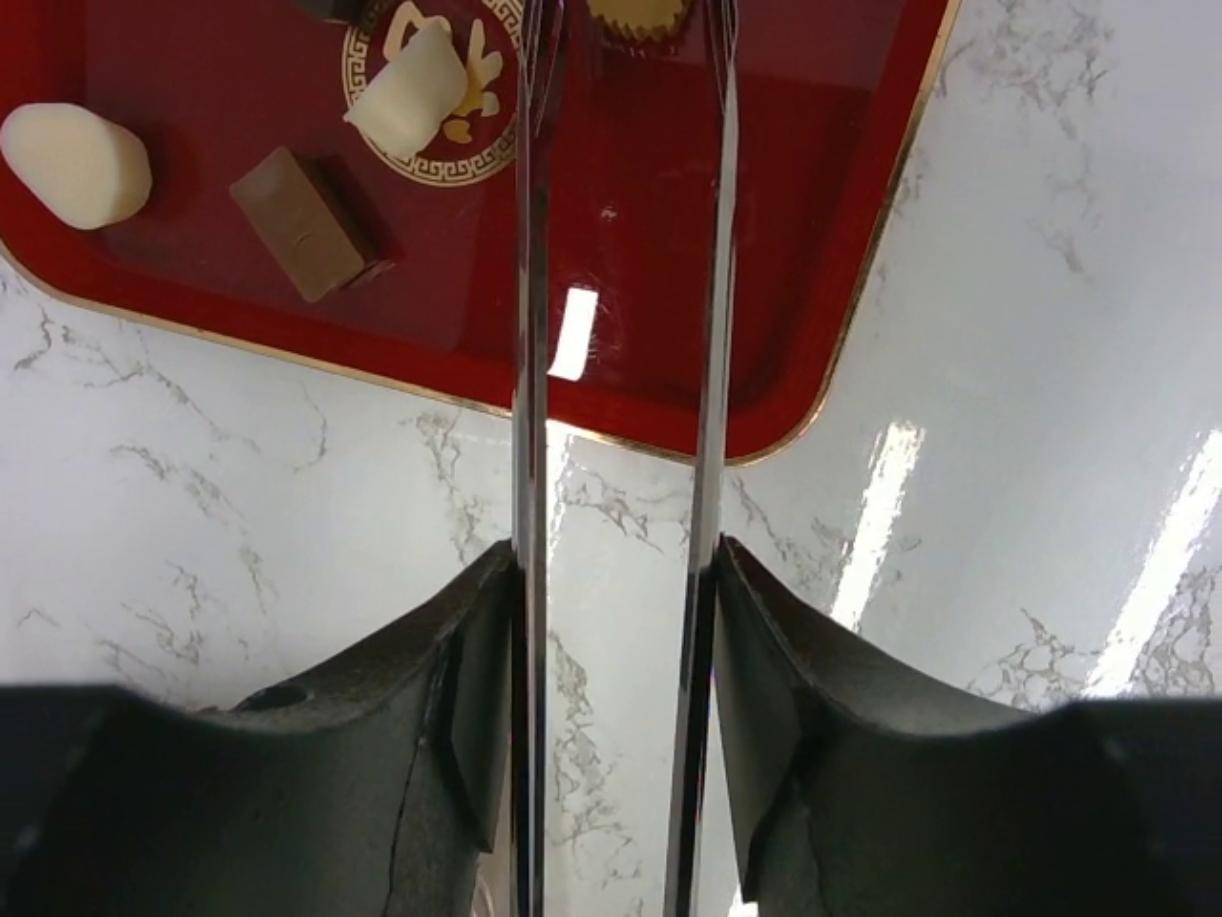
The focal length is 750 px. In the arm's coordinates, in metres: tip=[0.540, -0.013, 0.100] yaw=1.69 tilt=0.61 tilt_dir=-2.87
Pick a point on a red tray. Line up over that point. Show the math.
Red tray: pixel (802, 251)
Where the gripper would land: (645, 449)
Offset right in the image ~ 0.043 m
Offset up in the image ~ 0.057 m
Image right, in the arm's axes = (cos(yaw), sin(yaw)) = (cos(1.69), sin(1.69)) = (-0.119, 0.993)
Image up, in the arm's axes = (-sin(yaw), cos(yaw)) = (-0.993, -0.119)
Move = offset right * image right + offset up * image up = 0.043 * (-0.119, 0.993) + 0.057 * (-0.993, -0.119) = (-0.062, 0.036) m
Goal = tip + move = (0.540, -0.013) + (-0.062, 0.036) = (0.478, 0.023) m
Distance to move = sqrt((-0.062)**2 + 0.036**2) = 0.072 m
Lined up before the move (within 0.02 m)? 0.072 >= 0.02, so no
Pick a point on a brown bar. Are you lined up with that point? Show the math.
Brown bar: pixel (308, 197)
Where the gripper would land: (645, 449)
Offset right in the image ~ -0.087 m
Offset up in the image ~ 0.072 m
Image right, in the arm's axes = (cos(yaw), sin(yaw)) = (cos(1.69), sin(1.69)) = (-0.119, 0.993)
Image up, in the arm's axes = (-sin(yaw), cos(yaw)) = (-0.993, -0.119)
Move = offset right * image right + offset up * image up = -0.087 * (-0.119, 0.993) + 0.072 * (-0.993, -0.119) = (-0.061, -0.095) m
Goal = tip + move = (0.540, -0.013) + (-0.061, -0.095) = (0.479, -0.108) m
Distance to move = sqrt((-0.061)**2 + (-0.095)**2) = 0.113 m
Lined up (within 0.02 m)? 0.113 >= 0.02, so no
